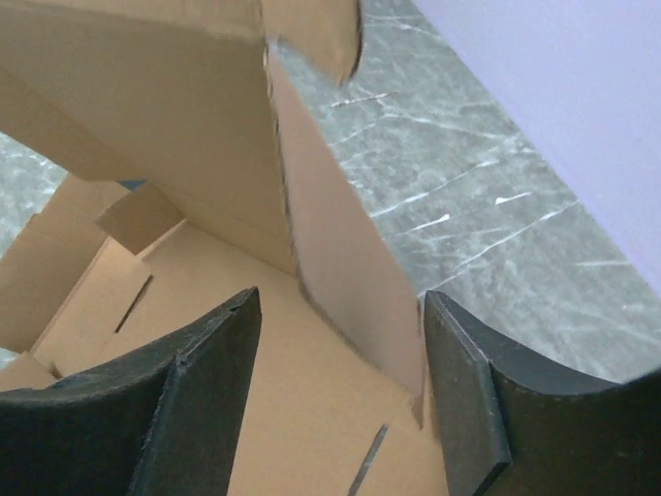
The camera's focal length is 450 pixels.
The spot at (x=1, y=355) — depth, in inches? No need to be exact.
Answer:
Depth: 17 in.
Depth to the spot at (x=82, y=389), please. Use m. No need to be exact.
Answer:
About 0.07 m.
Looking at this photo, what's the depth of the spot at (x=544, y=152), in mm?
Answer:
Maybe 555 mm.
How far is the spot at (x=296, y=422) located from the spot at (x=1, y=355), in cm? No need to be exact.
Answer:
28 cm or so.
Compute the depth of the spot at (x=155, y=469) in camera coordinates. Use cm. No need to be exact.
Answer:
It's roughly 7 cm from the lens.
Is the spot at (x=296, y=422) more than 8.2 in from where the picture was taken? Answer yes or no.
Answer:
yes
